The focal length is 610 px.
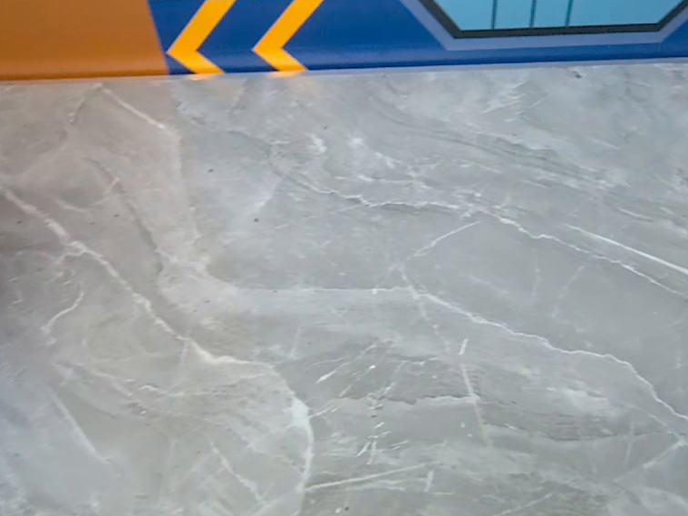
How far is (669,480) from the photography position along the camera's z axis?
0.996 feet

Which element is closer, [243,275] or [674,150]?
[243,275]

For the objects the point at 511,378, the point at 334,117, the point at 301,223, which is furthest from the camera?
the point at 334,117

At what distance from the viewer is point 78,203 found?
0.492 meters

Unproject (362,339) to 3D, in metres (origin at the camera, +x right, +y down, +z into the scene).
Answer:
(0.013, 0.048, 0.384)

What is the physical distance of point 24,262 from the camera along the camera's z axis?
1.498ft

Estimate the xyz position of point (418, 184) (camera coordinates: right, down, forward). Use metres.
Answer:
(0.060, -0.054, 0.472)

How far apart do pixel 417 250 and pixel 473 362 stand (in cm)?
9.4

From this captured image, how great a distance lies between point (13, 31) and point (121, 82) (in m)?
0.116

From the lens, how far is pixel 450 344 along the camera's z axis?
0.375m

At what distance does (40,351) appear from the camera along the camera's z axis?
0.404 m

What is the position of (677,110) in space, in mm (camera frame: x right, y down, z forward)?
(293, -121, 503)

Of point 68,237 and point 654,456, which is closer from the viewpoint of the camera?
point 654,456

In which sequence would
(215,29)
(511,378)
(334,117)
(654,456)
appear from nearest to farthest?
(654,456), (511,378), (334,117), (215,29)

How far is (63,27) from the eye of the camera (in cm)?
61.4

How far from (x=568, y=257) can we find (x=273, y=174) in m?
0.236

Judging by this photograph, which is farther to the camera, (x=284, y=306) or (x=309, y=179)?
(x=309, y=179)

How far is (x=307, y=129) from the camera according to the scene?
529 millimetres

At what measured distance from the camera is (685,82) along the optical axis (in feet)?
1.730

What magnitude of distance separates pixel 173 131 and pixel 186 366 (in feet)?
0.758

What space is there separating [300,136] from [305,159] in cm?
2.9

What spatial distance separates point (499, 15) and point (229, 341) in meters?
0.389

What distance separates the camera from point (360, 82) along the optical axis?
569 mm
